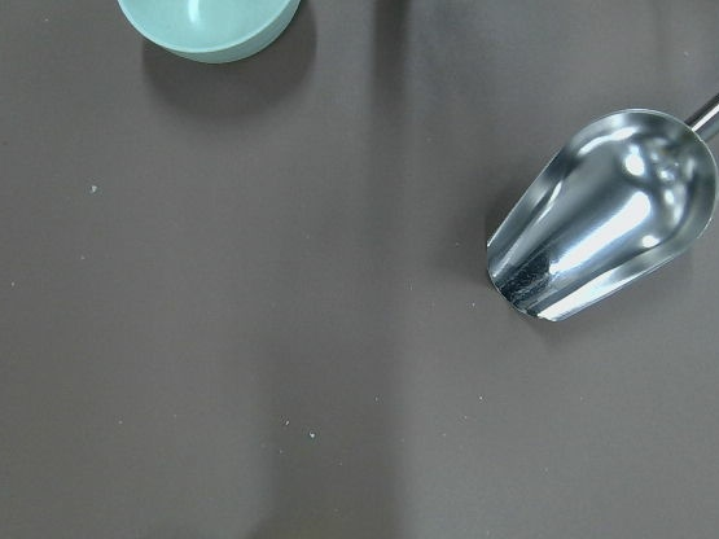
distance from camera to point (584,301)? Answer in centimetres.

Roughly 38.0 centimetres from the viewpoint.

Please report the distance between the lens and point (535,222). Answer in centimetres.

Depth: 38.8 centimetres.

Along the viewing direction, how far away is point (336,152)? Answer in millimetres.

Its depth is about 437 millimetres.

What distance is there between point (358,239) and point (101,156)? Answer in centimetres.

That's roughly 21.0 centimetres.

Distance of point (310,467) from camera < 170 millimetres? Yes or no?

No

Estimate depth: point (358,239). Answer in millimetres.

The camera is 427 millimetres from point (358,239).

